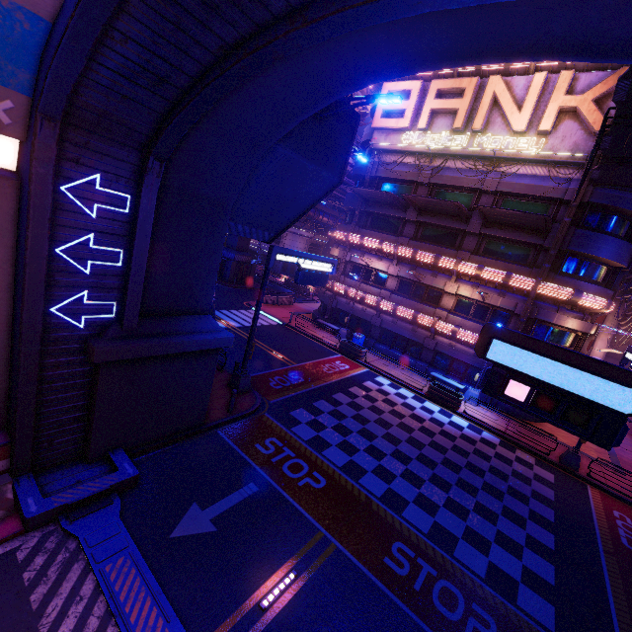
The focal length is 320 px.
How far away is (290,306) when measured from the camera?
36.4m

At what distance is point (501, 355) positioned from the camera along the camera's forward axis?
755 cm

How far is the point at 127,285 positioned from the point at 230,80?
563 centimetres

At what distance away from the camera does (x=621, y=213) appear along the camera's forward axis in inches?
773

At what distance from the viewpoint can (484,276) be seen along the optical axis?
22.4m

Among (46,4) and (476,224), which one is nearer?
(46,4)

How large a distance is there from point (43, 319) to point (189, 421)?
6.03m

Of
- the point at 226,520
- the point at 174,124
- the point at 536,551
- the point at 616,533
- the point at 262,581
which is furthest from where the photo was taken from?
the point at 616,533

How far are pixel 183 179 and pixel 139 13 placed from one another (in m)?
4.00

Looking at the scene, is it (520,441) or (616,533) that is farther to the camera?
(520,441)

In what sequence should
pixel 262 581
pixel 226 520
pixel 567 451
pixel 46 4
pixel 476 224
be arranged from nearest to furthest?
pixel 46 4, pixel 262 581, pixel 226 520, pixel 567 451, pixel 476 224

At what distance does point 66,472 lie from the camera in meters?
8.89

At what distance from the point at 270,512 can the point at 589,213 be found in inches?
984

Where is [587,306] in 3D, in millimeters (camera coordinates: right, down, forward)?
(17491, -605, 20391)

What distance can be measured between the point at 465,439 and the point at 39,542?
18.0 m

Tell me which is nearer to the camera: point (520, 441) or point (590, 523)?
point (590, 523)

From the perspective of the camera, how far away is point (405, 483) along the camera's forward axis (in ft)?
41.7

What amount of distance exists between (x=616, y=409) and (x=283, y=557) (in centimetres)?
857

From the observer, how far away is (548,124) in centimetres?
1930

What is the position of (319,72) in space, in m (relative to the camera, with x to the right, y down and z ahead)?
(0.08, -5.38, 6.98)

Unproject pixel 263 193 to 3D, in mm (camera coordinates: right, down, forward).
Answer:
(-2107, -4903, 12602)

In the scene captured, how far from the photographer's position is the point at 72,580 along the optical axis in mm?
6766

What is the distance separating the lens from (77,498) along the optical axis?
316 inches
